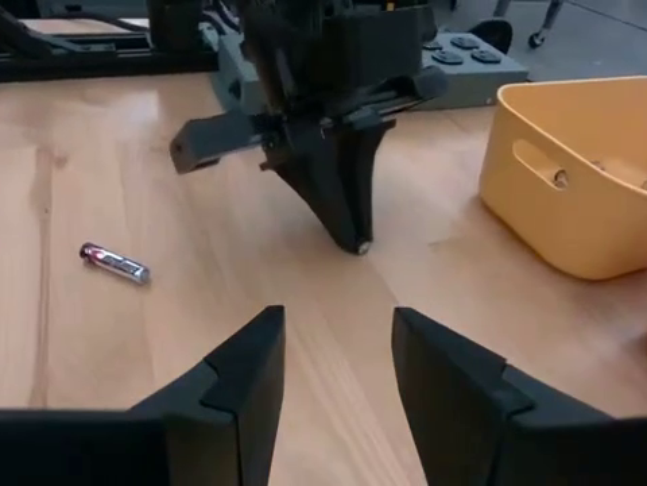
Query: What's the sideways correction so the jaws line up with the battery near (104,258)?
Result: Left 12.1 centimeters.
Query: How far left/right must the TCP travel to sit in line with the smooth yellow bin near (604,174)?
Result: Right 15.1 centimeters.
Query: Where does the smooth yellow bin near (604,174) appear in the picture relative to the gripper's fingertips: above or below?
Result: Above.
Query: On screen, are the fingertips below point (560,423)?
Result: No.
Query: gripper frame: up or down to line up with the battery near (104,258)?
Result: Down.
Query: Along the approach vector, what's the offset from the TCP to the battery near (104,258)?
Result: 13.1 centimeters.
